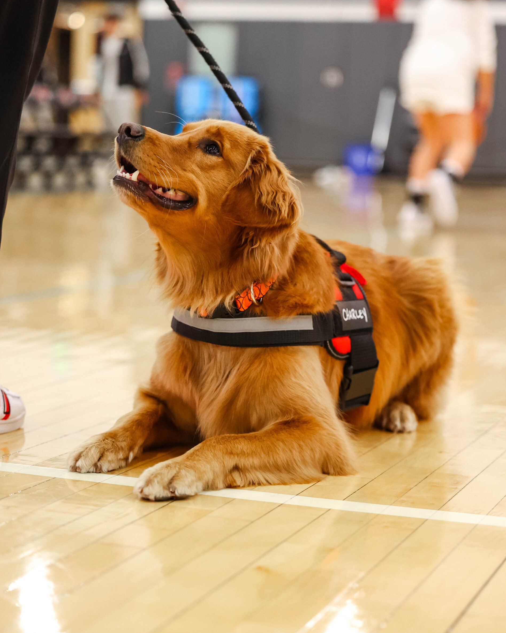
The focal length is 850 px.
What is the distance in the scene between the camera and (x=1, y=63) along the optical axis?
2518mm

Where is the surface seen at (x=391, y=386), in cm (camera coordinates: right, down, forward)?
(49, 25, 302)

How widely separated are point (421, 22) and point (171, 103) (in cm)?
1064

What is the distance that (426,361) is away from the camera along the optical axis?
315cm

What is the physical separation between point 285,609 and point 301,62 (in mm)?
17385

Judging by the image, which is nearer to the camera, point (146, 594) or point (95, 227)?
point (146, 594)

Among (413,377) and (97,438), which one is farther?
(413,377)

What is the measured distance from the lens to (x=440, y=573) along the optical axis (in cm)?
182

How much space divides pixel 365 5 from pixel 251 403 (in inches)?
645

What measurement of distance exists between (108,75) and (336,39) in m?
5.28

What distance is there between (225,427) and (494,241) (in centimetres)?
645

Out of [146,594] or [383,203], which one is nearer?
[146,594]

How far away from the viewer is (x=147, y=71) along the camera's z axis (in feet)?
61.3

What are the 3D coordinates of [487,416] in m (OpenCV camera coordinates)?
(0.87, 0.37, 3.16)

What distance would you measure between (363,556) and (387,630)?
1.10ft

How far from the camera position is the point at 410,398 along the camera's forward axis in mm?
3181

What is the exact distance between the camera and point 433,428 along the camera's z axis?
305 cm

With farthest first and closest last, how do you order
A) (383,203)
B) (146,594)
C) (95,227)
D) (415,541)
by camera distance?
(383,203) > (95,227) > (415,541) > (146,594)

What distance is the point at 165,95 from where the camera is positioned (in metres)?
18.9

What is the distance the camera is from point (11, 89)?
2.53 m

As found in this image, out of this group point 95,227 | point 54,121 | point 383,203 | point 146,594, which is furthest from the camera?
point 54,121

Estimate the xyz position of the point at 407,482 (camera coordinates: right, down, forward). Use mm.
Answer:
(442, 474, 2438)

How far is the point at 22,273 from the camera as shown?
590 cm
